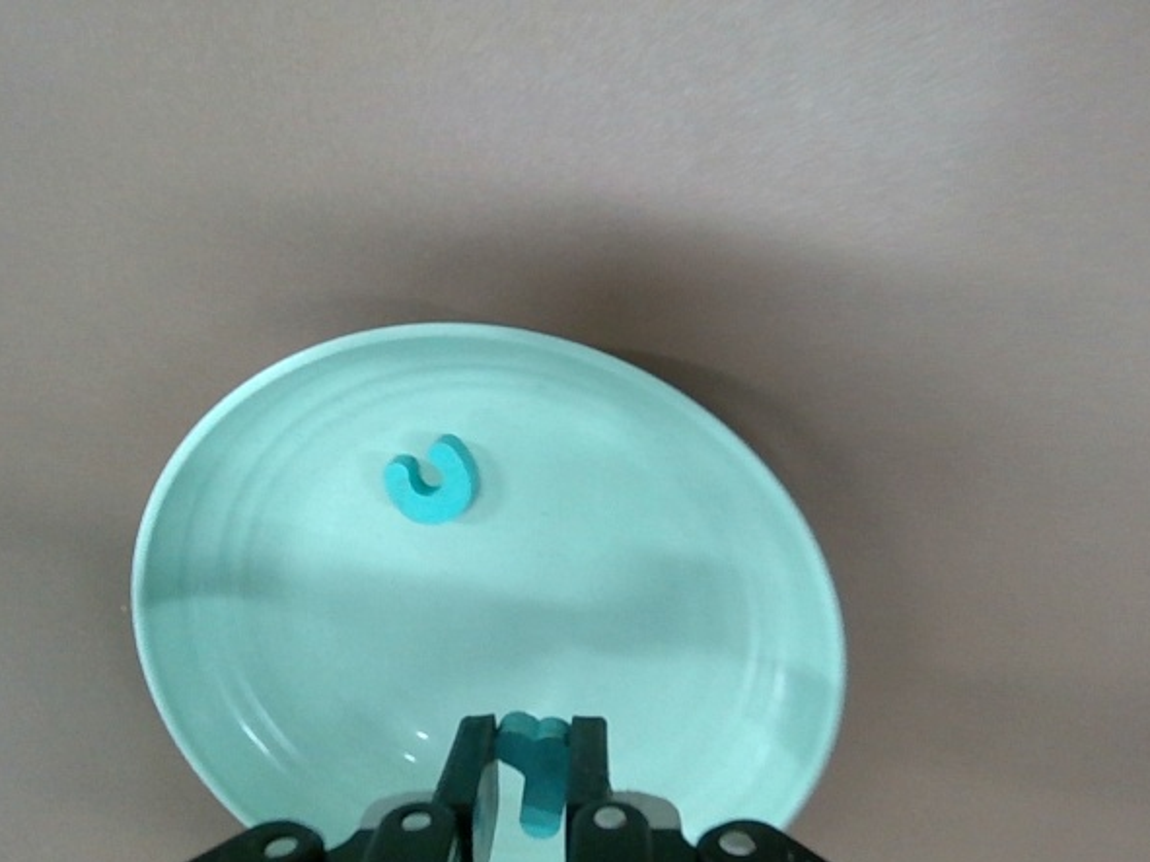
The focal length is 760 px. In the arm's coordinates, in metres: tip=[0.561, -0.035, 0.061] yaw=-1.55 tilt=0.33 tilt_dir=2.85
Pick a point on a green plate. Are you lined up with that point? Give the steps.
Green plate: at (631, 574)
Going straight down, the gripper lands at: (530, 760)
Gap right in the picture ≈ 0.019 m
Gap up in the picture ≈ 0.011 m
Picture right, in the arm's axes = (cos(yaw), sin(yaw)) = (cos(-1.55), sin(-1.55)) = (0.021, -1.000)
Picture up, in the arm's axes = (-sin(yaw), cos(yaw)) = (1.000, 0.021)
Move = gap right × picture right + gap up × picture up = 0.019 × (0.021, -1.000) + 0.011 × (1.000, 0.021) = (0.011, -0.019) m
Target = tip + move = (0.561, -0.035) + (0.011, -0.019) = (0.572, -0.054) m
Distance to move = √(0.011² + (-0.019)²) = 0.022 m
Lined up (within 0.02 m)? 0.022 ≥ 0.02, so no
